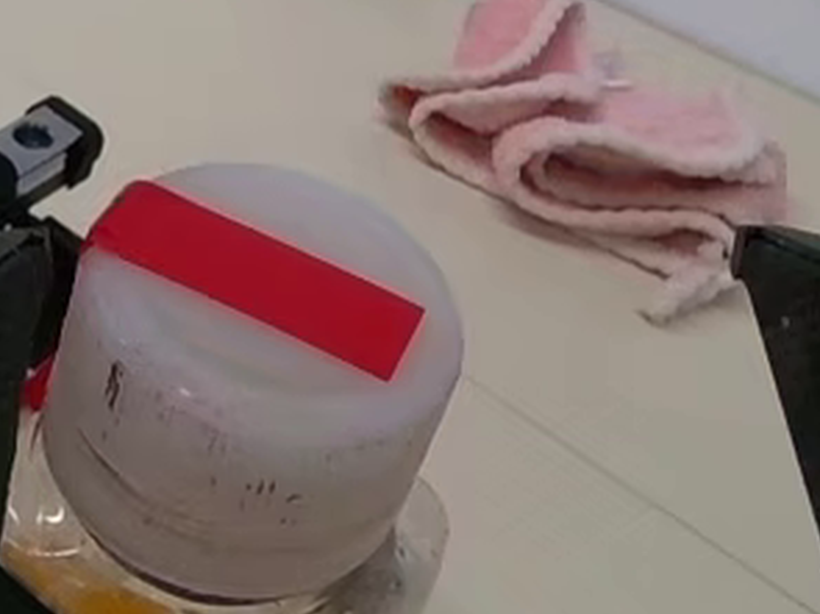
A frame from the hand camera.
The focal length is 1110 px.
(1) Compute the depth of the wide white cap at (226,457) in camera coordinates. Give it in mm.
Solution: From the lens, the wide white cap at (226,457) is about 101 mm away.
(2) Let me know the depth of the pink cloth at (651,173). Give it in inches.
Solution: From where the picture was taken, the pink cloth at (651,173) is about 18.0 in away.
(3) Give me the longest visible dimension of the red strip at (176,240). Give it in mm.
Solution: The longest side of the red strip at (176,240) is approximately 33 mm.
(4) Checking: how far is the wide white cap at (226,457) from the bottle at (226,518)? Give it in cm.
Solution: The distance from the wide white cap at (226,457) to the bottle at (226,518) is 0.8 cm.
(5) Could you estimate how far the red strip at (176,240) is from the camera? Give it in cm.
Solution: Looking through the camera, the red strip at (176,240) is about 10.9 cm away.
